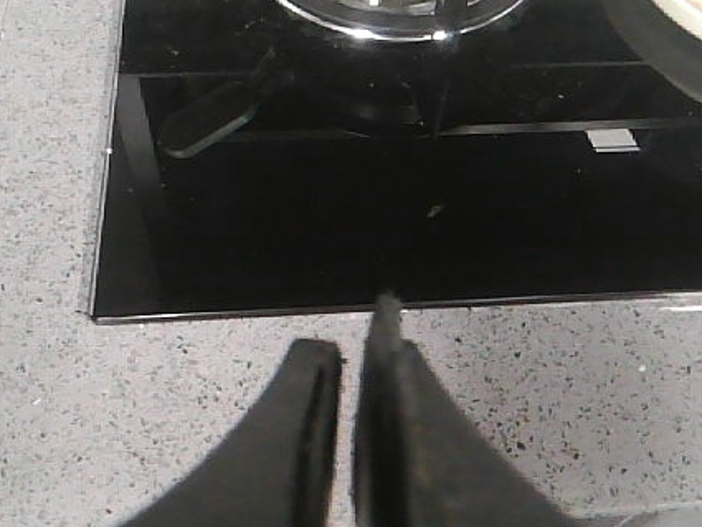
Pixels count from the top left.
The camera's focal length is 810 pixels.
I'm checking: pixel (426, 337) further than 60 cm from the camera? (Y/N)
N.
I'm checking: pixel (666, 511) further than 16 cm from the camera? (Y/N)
Y.
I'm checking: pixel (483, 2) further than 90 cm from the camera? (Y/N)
N.
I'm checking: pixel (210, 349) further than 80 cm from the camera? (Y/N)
N.
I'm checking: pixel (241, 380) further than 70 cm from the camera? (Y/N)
N.
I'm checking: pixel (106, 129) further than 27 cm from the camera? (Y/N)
Y.
